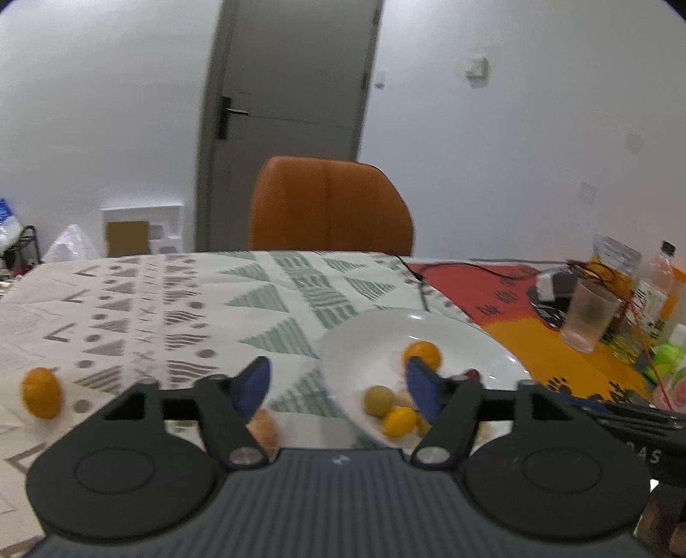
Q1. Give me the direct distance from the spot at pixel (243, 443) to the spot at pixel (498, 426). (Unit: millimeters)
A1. about 245mm

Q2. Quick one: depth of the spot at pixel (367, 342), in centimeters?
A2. about 31.7cm

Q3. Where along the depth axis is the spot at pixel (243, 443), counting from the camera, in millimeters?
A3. about 64mm

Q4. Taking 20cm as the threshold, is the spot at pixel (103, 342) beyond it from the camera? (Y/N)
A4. Y

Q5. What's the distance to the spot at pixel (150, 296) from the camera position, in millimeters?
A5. about 355mm

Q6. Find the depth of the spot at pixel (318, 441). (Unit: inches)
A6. about 8.7in

